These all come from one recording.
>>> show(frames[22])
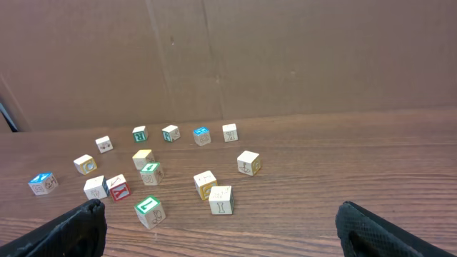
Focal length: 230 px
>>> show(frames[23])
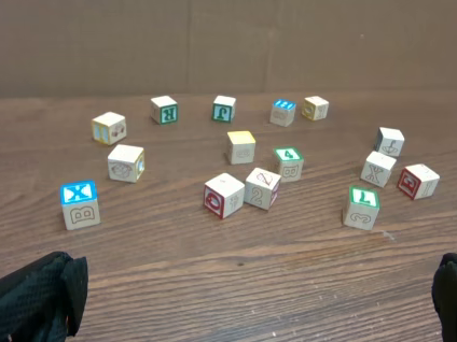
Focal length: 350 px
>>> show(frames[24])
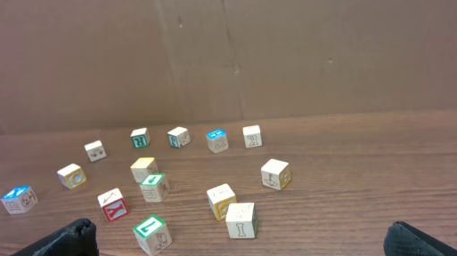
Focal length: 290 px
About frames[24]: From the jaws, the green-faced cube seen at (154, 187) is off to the left as seen in the photo.
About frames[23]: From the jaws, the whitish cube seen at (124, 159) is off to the left as seen in the photo.
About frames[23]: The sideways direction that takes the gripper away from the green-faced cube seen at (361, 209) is left.
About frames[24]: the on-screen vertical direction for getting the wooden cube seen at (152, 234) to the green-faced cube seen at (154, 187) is up
